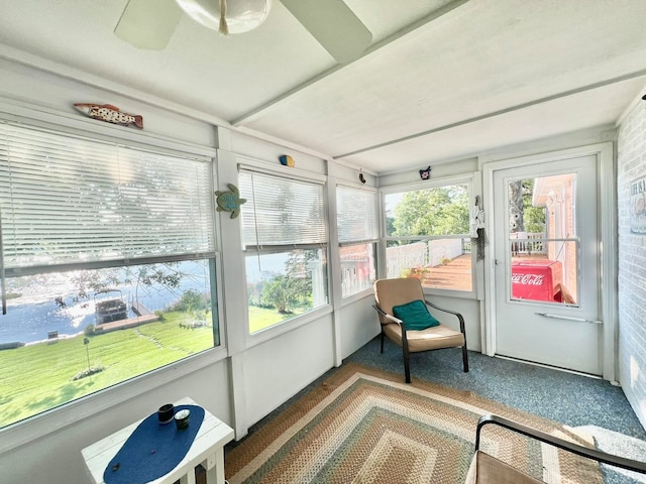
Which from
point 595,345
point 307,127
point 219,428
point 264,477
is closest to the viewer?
point 219,428

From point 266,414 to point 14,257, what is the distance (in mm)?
1895

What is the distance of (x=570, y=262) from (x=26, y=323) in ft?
13.2

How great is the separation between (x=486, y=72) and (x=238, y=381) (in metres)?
2.53

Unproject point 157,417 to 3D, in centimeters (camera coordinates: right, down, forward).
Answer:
(-87, 92, 136)

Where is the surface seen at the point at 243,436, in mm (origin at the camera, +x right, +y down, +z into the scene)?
(-586, 1436, 1909)

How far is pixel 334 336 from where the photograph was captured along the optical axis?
285 cm

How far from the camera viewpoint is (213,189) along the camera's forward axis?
6.03 feet

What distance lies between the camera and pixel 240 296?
1957mm

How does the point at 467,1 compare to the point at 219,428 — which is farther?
the point at 219,428

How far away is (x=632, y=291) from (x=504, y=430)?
1.40 m

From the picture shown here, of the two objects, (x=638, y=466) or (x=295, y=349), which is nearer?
(x=638, y=466)

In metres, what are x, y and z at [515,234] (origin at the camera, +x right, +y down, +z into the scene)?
(2.09, -0.08, 2.80)

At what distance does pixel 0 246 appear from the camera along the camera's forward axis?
3.57 feet

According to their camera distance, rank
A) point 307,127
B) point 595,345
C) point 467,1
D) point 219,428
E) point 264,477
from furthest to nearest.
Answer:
point 595,345 > point 307,127 > point 264,477 > point 219,428 > point 467,1

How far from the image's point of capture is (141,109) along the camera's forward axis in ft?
5.03

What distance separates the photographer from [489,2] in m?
0.97

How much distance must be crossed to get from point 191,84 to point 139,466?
1.85 meters

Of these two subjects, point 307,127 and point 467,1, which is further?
point 307,127

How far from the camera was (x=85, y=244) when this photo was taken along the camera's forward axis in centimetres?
131

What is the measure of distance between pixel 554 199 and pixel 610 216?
45 cm

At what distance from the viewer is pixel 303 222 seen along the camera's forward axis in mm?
2541

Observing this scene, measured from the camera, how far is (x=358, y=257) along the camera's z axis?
11.1ft
